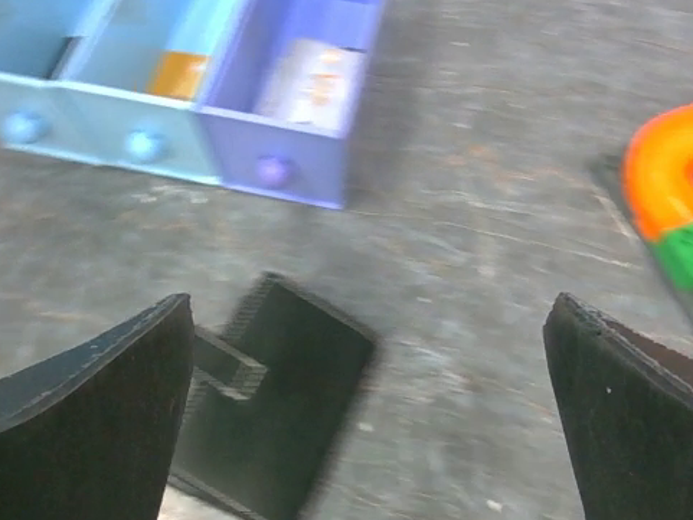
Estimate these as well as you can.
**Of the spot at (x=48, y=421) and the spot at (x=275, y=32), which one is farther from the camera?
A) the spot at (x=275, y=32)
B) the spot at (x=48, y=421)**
A

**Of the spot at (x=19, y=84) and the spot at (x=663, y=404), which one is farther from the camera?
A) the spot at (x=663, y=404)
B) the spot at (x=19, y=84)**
B

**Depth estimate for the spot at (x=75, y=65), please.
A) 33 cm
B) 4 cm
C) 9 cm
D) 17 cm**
A

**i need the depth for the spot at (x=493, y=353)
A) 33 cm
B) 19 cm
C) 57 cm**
A

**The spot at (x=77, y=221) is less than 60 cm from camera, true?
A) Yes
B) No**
A

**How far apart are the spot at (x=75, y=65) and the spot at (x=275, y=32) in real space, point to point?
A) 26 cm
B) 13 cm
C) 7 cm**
B

